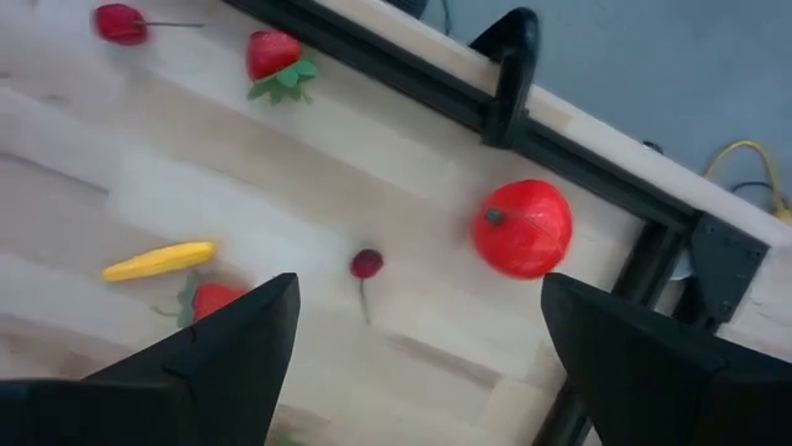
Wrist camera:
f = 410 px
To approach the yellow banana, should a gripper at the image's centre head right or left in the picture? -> left
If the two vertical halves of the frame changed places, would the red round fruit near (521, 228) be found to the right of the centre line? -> no
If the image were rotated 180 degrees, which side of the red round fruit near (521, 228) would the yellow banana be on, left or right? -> right
